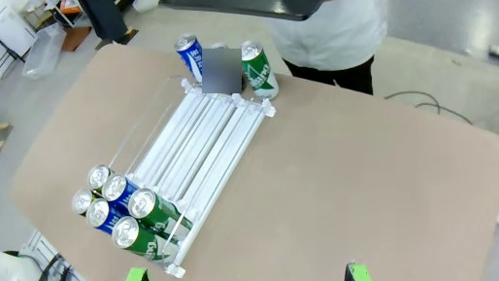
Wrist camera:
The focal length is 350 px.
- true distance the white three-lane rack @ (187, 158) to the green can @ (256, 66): 235 millimetres
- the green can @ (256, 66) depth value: 647 millimetres
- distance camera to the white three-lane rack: 722 millimetres
